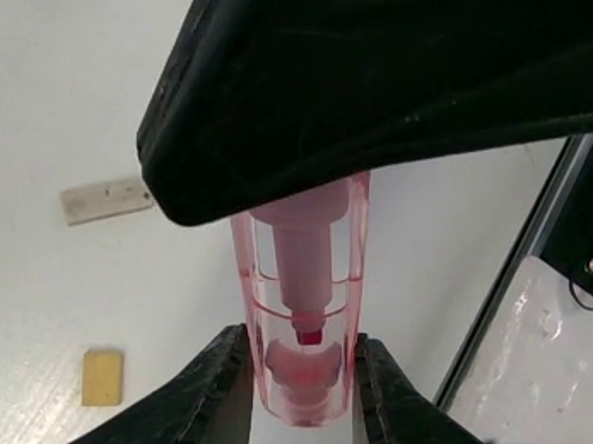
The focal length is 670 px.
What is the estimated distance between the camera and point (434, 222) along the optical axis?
0.492m

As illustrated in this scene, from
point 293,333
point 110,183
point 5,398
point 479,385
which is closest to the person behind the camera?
point 293,333

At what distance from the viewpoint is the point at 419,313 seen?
18.65 inches

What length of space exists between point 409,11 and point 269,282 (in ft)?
0.238

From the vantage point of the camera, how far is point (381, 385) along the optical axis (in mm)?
107

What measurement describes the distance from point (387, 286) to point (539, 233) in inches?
5.19

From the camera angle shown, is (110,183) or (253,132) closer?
(253,132)

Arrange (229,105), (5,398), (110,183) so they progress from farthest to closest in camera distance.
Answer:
(110,183) → (5,398) → (229,105)

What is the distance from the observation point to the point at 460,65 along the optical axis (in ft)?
0.287

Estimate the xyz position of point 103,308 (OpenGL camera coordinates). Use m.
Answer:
(-0.120, -0.055, -0.423)

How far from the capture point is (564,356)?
48.9 cm

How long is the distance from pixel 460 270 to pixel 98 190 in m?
0.258

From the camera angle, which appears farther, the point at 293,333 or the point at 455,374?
the point at 455,374

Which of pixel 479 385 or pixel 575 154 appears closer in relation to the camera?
pixel 479 385

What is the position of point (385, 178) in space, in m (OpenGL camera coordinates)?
(0.065, 0.031, -0.488)

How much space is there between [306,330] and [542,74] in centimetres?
7.5

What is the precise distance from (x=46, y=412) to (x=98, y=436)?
1.142 feet

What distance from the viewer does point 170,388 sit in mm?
107

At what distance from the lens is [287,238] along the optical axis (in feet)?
0.437

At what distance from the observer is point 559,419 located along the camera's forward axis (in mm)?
478

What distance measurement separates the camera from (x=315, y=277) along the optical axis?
13.8cm

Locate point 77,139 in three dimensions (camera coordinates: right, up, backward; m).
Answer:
(-0.140, 0.052, -0.443)

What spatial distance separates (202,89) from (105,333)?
36.1cm
